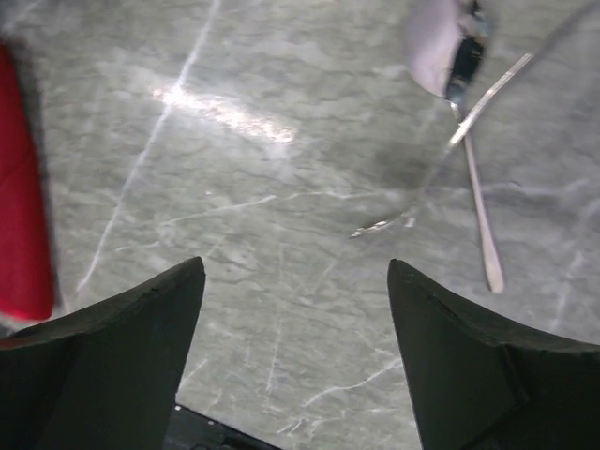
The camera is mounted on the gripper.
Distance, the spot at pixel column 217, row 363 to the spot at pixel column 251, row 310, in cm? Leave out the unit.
8

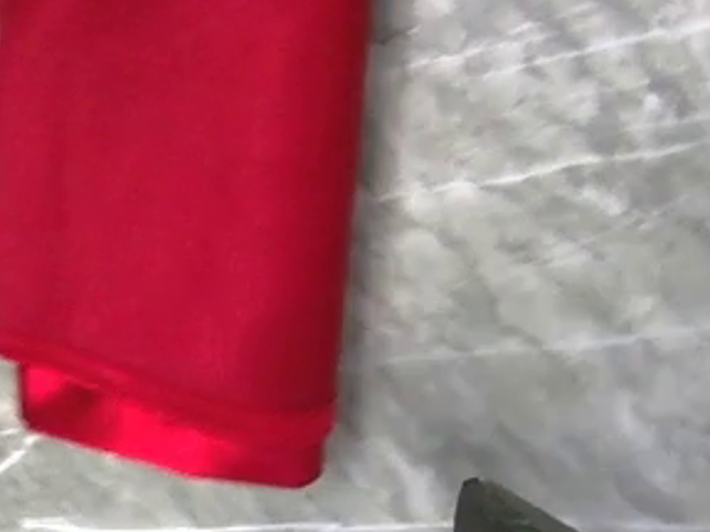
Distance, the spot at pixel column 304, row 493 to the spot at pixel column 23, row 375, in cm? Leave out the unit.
7

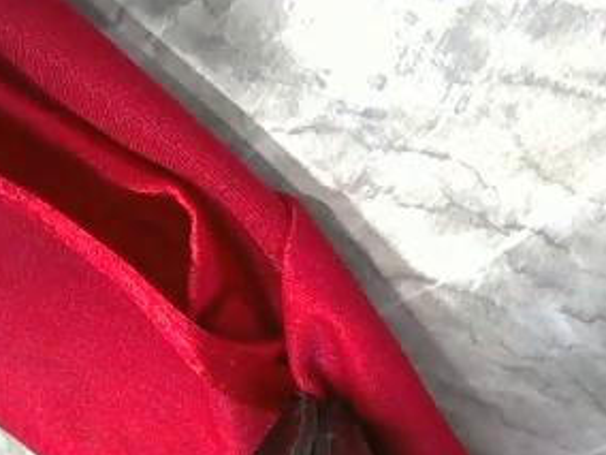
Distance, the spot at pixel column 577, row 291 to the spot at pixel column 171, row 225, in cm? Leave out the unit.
7

